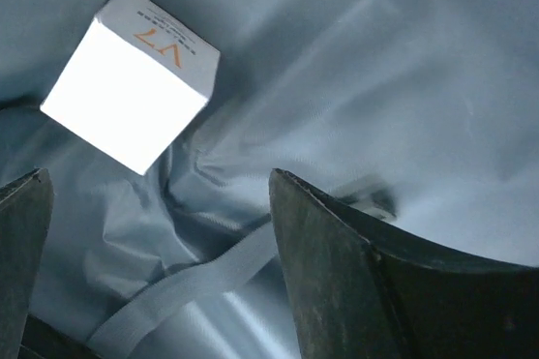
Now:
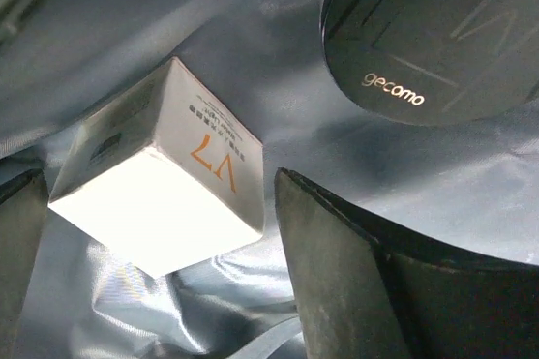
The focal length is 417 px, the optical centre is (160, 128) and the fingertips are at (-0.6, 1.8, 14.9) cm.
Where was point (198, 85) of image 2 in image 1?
[149, 3]
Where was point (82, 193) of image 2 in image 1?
[60, 82]
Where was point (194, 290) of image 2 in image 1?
[187, 209]
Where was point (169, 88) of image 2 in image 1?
out of view
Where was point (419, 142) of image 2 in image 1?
out of view
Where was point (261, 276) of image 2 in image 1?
[237, 178]
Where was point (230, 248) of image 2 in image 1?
[187, 122]
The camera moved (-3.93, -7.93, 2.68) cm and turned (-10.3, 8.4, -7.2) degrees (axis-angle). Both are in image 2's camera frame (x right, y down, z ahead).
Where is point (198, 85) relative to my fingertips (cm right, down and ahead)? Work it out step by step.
Same point in image 1: (149, 3)
Lens distortion: small
Without the rotation = (149, 3) rotated by (10.3, -8.4, 7.2) degrees = (106, -91)
Disparity in y = -91 - 85 = -176 px
Pixels from centre = -91 - 128 = -219 px
Depth = (focal length * move down - pixels from centre * move ahead) / disparity = (417 * (-7.93) - (-219) * 2.68) / (-176) = (-3306.81 - (-586.92)) / (-176) = -2719.89 / (-176) = 15.5 cm
Right of the camera = (x - centre x) * depth / focal length = (198 - 160) * 15.5 / 417 = 1.4 cm
Down from the camera = (y - centre y) * depth / focal length = (85 - 128) * 15.5 / 417 = -1.6 cm
From the fingertips = (right, down, depth) - fingertips = (1.4, -1.6, 15.5) - (-0.6, 1.8, 14.9) = (2.0, -3.4, 0.6) cm
Between the fingers? no
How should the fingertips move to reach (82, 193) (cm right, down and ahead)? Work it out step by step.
Same point in image 1: (60, 82)
Lens distortion: small
Without the rotation = (60, 82) rotated by (10.3, -8.4, 7.2) degrees = (-1, -18)
Disparity in y = -18 - 193 = -211 px
Pixels from centre = -18 - 128 = -146 px
Depth = (focal length * move down - pixels from centre * move ahead) / disparity = (417 * (-7.93) - (-146) * 2.68) / (-211) = (-3306.81 - (-391.28)) / (-211) = -2915.53 / (-211) = 13.8 cm
Right of the camera = (x - centre x) * depth / focal length = (82 - 160) * 13.8 / 417 = -2.6 cm
Down from the camera = (y - centre y) * depth / focal length = (193 - 128) * 13.8 / 417 = 2.2 cm
From the fingertips = (right, down, depth) - fingertips = (-2.6, 2.2, 13.8) - (-0.6, 1.8, 14.9) = (-2.0, 0.4, -1.1) cm
Between the fingers? yes
